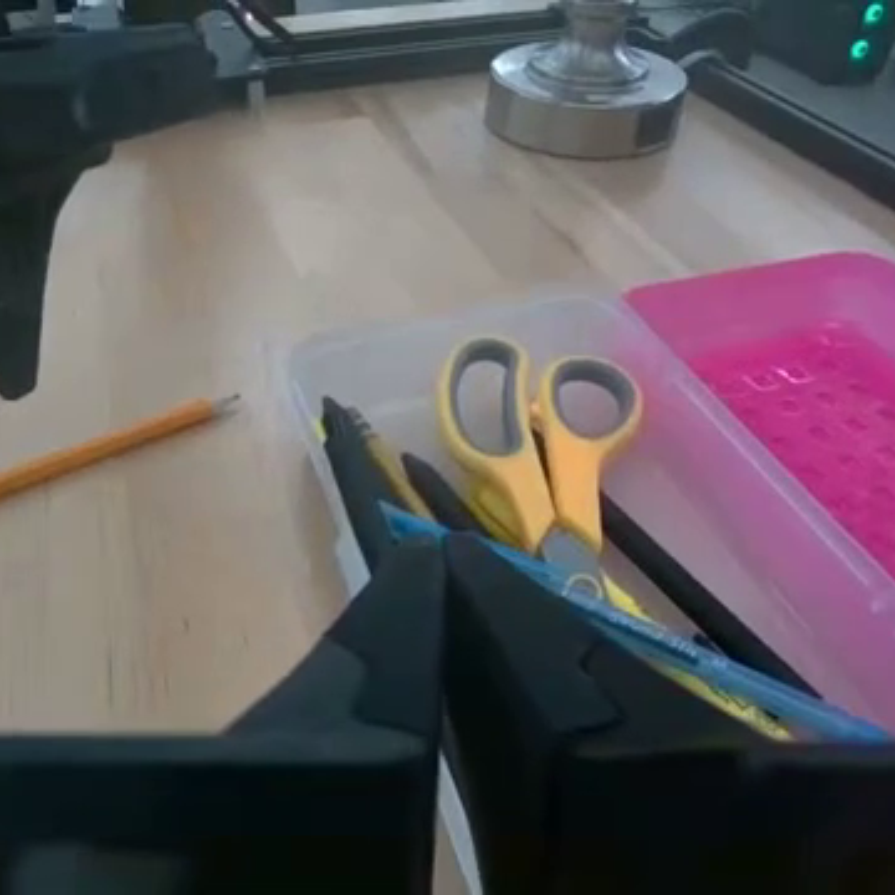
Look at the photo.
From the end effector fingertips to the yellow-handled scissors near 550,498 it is 15.7 cm.
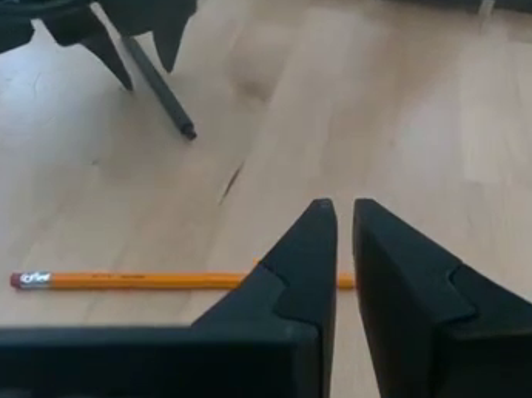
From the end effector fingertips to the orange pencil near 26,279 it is 21.2 cm.
